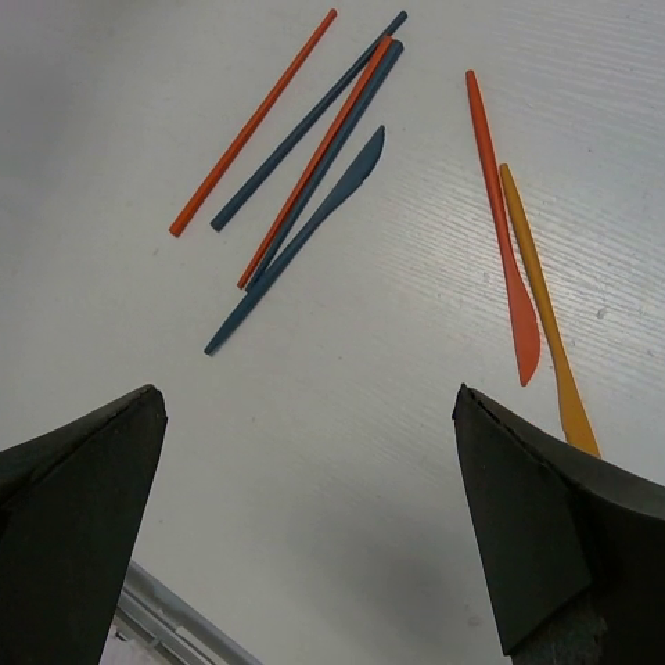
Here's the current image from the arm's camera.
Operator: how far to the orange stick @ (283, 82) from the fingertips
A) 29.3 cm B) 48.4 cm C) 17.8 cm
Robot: A
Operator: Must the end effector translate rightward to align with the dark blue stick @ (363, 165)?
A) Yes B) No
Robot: A
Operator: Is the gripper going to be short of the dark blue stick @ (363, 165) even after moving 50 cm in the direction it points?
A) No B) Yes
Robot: A
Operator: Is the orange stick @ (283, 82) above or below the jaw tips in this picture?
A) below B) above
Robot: B
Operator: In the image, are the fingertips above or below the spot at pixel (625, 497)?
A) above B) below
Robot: A
